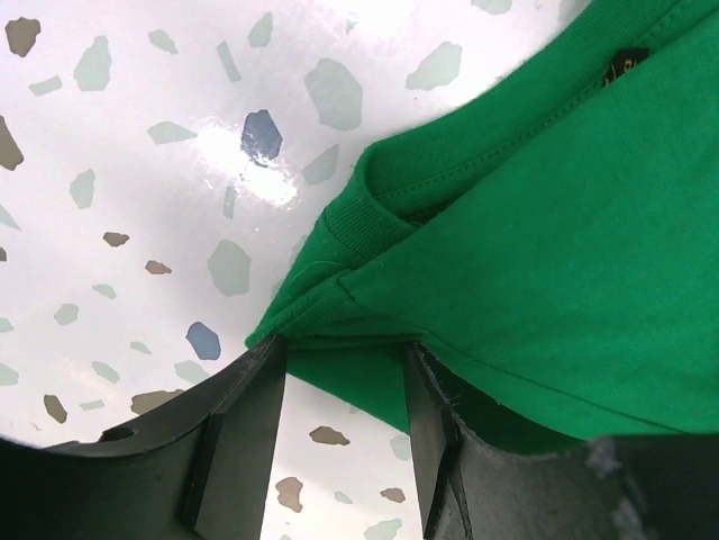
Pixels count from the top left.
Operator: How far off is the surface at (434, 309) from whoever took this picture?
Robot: The estimated depth of the surface at (434, 309) from the camera is 0.139 meters.
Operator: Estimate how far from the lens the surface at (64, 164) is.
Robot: The surface at (64, 164) has a depth from the camera of 0.139 meters.
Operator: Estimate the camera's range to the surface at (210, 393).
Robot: The camera is separated from the surface at (210, 393) by 0.094 meters.
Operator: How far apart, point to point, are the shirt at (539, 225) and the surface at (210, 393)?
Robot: The actual distance between the shirt at (539, 225) and the surface at (210, 393) is close to 0.098 meters.
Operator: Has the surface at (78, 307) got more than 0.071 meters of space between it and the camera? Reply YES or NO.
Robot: YES
